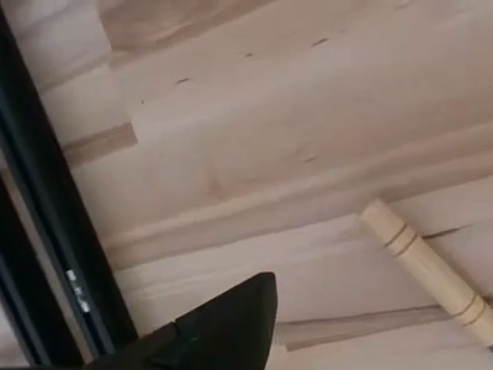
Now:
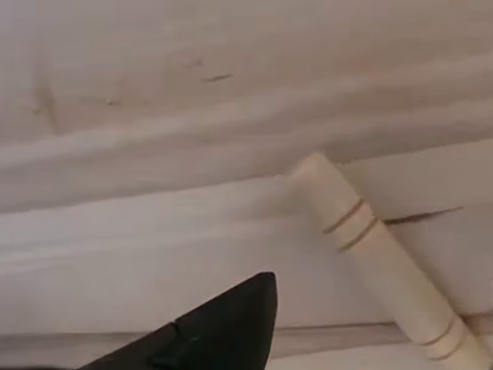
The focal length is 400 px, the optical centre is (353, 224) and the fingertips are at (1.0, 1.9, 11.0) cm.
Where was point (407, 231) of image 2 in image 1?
[439, 241]
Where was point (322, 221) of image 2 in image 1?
[381, 240]
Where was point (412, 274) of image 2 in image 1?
[443, 269]
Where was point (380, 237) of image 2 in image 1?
[420, 247]
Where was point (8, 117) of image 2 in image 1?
[193, 196]
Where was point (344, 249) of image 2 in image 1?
[396, 257]
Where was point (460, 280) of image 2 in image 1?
[478, 271]
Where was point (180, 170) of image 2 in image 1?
[291, 216]
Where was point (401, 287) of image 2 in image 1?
[436, 278]
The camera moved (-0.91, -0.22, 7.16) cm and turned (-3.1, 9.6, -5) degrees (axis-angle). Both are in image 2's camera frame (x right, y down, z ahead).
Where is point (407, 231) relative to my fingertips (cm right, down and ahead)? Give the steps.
Same point in image 1: (439, 241)
Lens distortion: small
Corrected for the turn = (439, 241) rotated by (3.1, -9.6, 5) degrees = (370, 224)
Parallax in x = 370 - 407 = -37 px
Pixels from centre = 370 - 353 = 17 px
Depth = (focal length * move right - pixels from centre * move ahead) / parallax = (400 * (-0.91) - 17 * 7.16) / (-37) = (-364 - 121.72) / (-37) = -485.72 / (-37) = 13.1 cm
Right of the camera = (x - centre x) * depth / focal length = (407 - 353) * 13.1 / 400 = 1.8 cm
Down from the camera = (y - centre y) * depth / focal length = (231 - 224) * 13.1 / 400 = 0.2 cm
From the fingertips = (right, down, depth) - fingertips = (1.8, 0.2, 13.1) - (1.0, 1.9, 11.0) = (0.8, -1.7, 2.1) cm
Between the fingers? no
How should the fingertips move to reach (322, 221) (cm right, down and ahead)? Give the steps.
Same point in image 1: (381, 240)
Lens distortion: small
Corrected for the turn = (381, 240) rotated by (3.1, -9.6, 5) degrees = (313, 218)
Parallax in x = 313 - 322 = -9 px, too small to triangulate
Depth by eye ≈ 11.2 cm
Right of the camera = (x - centre x) * depth / focal length = (322 - 353) * 11.2 / 400 = -0.9 cm
Down from the camera = (y - centre y) * depth / focal length = (221 - 224) * 11.2 / 400 = -0.1 cm
From the fingertips = (right, down, depth) - fingertips = (-0.9, -0.1, 11.2) - (1.0, 1.9, 11.0) = (-1.9, -2.0, 0.2) cm
Between the fingers? maybe
